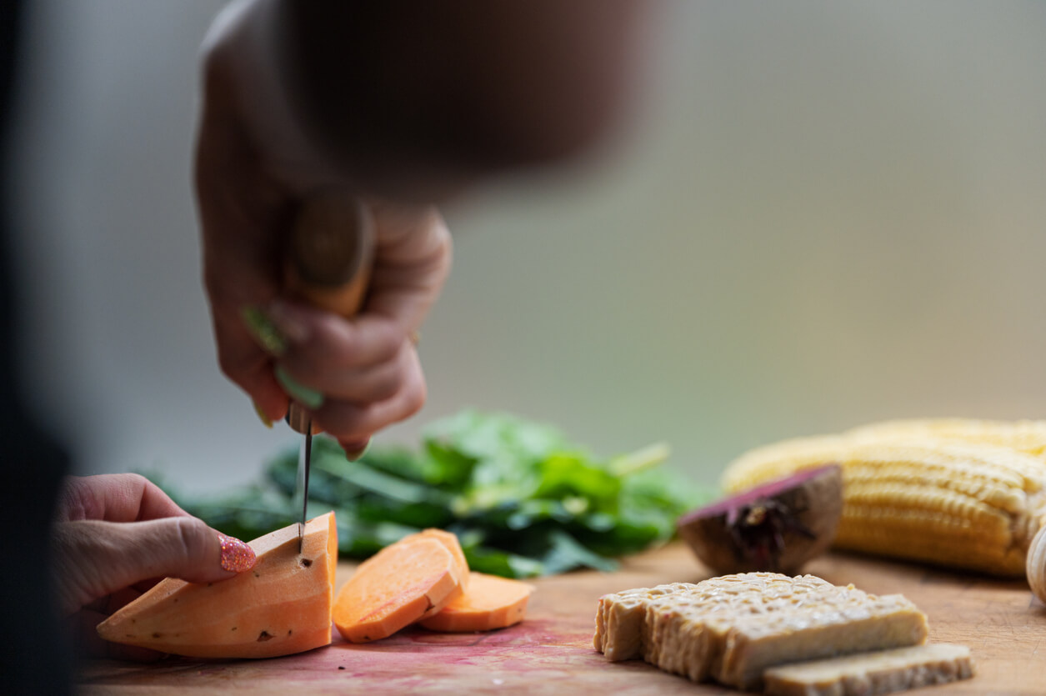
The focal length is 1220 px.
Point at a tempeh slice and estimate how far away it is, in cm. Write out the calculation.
Location: (751, 623)
Edge pixels: (598, 629), (923, 619)
Span in the image = √((923 - 598)² + (629 - 619)²) = 325 px
Physical span ≈ 10.6 cm
Distance from the camera = focal length · physical span / span in the image = 1220 · 10.6 / 325 = 39.8 cm
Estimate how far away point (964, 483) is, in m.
0.586
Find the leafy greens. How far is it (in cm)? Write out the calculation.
Location: (474, 498)
Edge pixels: (177, 498), (704, 498)
Span in the image = 704 - 177 = 527 px
Physical span ≈ 32.0 cm
Distance from the camera = focal length · physical span / span in the image = 1220 · 32.0 / 527 = 74.1 cm
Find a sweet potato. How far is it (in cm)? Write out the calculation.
Location: (242, 603)
Edge pixels: (102, 637), (333, 573)
Span in the image = √((333 - 102)² + (637 - 573)²) = 240 px
Physical span ≈ 8.3 cm
Distance from the camera = focal length · physical span / span in the image = 1220 · 8.3 / 240 = 42.2 cm
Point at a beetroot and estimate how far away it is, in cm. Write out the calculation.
Location: (769, 524)
Edge pixels: (692, 548), (842, 499)
Span in the image = √((842 - 692)² + (548 - 499)²) = 158 px
Physical span ≈ 7.5 cm
Distance from the camera = focal length · physical span / span in the image = 1220 · 7.5 / 158 = 57.9 cm
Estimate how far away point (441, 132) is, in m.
0.313
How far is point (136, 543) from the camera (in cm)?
39.6
